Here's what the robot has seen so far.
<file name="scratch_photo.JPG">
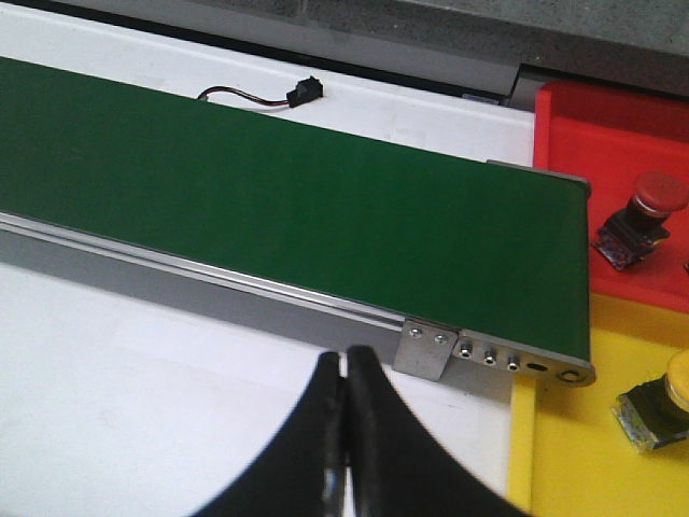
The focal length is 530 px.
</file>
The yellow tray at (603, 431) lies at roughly 35.1 cm from the camera.
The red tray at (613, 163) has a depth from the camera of 50.6 cm.
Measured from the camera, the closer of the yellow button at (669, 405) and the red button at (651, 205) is the yellow button.
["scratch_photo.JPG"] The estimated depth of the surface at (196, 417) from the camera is 35.2 cm.
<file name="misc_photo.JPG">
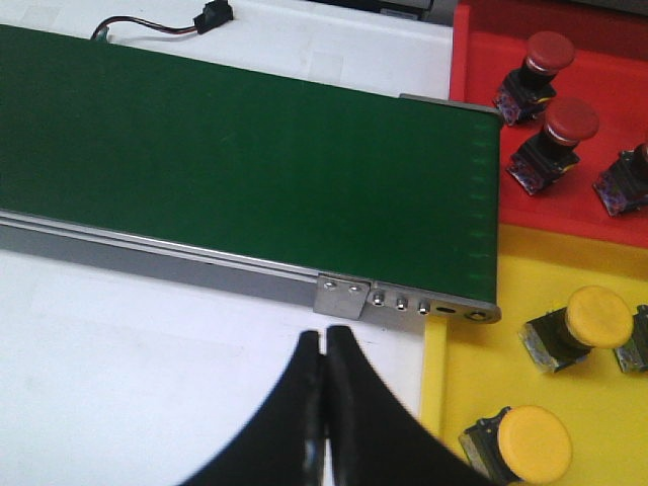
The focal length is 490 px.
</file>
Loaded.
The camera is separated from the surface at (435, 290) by 30.2 cm.
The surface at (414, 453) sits 6.8 cm from the camera.
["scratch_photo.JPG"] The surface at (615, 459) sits 34.0 cm from the camera.
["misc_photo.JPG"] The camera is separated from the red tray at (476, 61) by 48.9 cm.
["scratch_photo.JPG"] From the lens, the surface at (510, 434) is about 32.0 cm away.
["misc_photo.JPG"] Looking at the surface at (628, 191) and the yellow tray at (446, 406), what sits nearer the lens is the yellow tray at (446, 406).
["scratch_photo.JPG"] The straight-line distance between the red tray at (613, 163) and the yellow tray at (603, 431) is 26.8 cm.
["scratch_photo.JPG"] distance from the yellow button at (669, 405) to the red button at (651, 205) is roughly 14.3 cm
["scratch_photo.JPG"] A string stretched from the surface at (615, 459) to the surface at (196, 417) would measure 27.3 cm.
